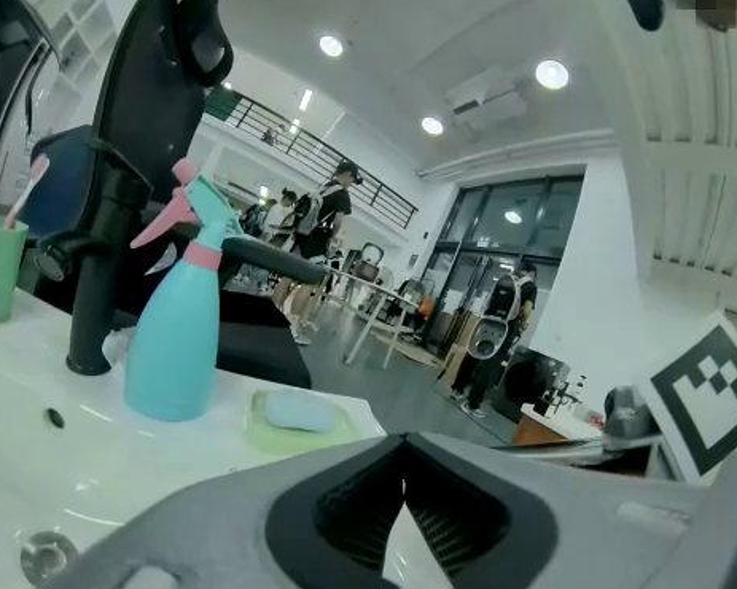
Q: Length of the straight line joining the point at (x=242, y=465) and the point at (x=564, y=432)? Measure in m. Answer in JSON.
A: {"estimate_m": 1.08}
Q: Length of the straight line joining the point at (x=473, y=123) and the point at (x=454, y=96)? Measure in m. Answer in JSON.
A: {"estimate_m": 0.70}
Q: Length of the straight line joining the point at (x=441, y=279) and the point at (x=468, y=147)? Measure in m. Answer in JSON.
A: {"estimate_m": 3.26}
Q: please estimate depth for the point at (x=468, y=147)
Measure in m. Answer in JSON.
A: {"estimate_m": 4.95}
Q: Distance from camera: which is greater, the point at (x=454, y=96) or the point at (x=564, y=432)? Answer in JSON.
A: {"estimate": "point at (x=454, y=96)"}
